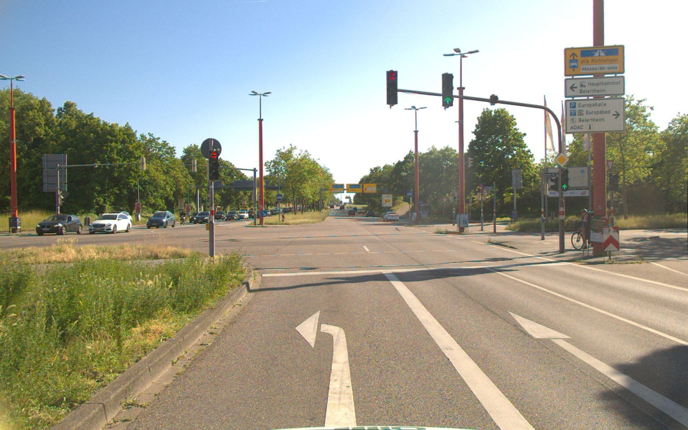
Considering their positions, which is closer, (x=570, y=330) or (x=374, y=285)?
(x=570, y=330)

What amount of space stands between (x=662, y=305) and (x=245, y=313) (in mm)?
6806

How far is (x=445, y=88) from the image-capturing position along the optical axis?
20725 mm

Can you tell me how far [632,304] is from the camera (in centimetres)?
979

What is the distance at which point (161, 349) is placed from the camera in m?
5.82

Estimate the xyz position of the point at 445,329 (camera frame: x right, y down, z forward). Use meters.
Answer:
(1.26, 1.47, 7.60)

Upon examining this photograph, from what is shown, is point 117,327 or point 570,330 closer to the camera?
point 117,327

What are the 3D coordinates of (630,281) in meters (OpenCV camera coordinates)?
(6.31, 1.50, 13.01)

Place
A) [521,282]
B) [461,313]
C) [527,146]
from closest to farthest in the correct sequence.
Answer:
[461,313] < [521,282] < [527,146]

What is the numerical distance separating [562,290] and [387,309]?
4.26 m

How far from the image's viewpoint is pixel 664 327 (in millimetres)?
7773

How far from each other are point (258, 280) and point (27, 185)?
6660cm

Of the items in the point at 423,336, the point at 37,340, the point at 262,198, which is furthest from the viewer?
the point at 262,198

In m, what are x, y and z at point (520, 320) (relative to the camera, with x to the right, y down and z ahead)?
(2.46, 1.49, 8.32)

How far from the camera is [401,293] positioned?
35.4ft

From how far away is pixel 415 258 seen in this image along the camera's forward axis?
1916 centimetres

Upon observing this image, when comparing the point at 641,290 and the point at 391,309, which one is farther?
the point at 641,290

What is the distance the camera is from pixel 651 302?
32.2 feet

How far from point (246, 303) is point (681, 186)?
262ft

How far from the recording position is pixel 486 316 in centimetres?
865

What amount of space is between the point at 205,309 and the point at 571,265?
12.1m

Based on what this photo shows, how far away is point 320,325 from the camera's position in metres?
7.80

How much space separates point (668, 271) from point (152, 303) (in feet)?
44.9
